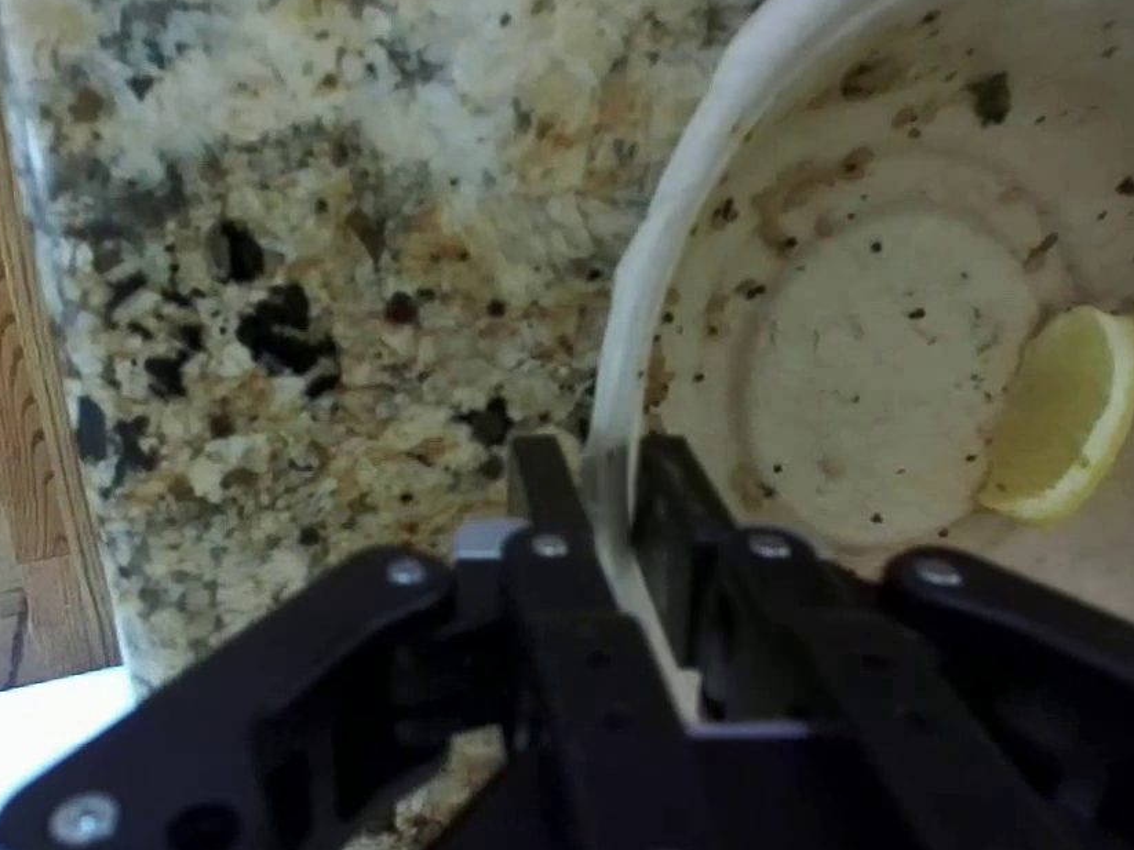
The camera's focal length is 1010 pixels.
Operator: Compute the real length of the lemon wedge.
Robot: 0.053 metres
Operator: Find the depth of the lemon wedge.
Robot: 0.242 metres
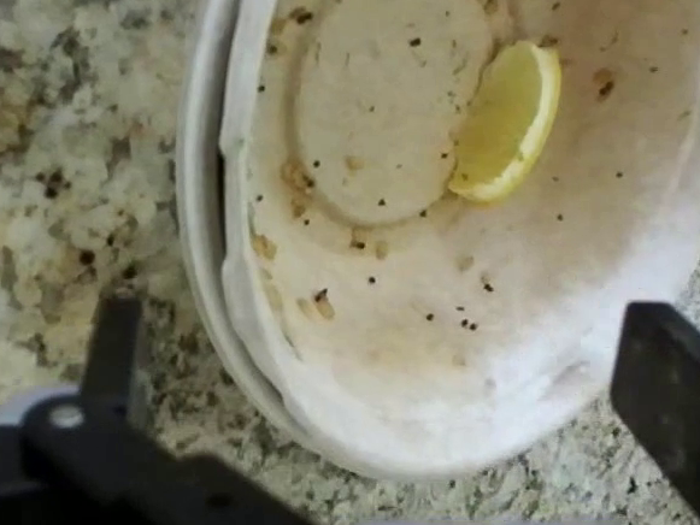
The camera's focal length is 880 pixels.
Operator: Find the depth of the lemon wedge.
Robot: 0.296 metres
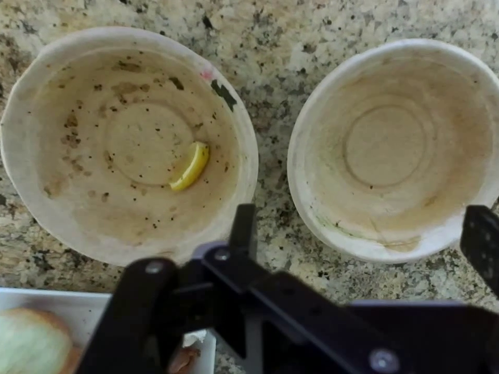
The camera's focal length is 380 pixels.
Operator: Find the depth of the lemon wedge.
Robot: 0.361 metres
